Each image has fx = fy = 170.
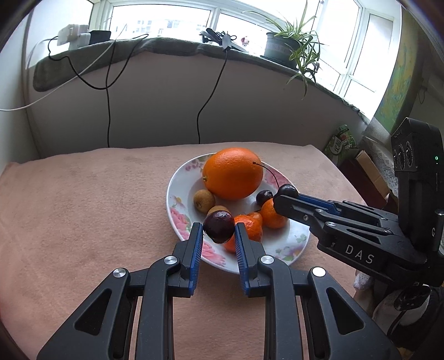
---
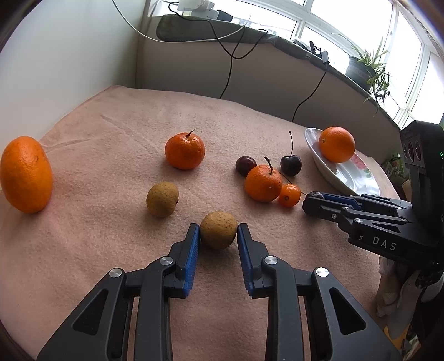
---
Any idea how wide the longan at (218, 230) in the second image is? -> around 0.025 m
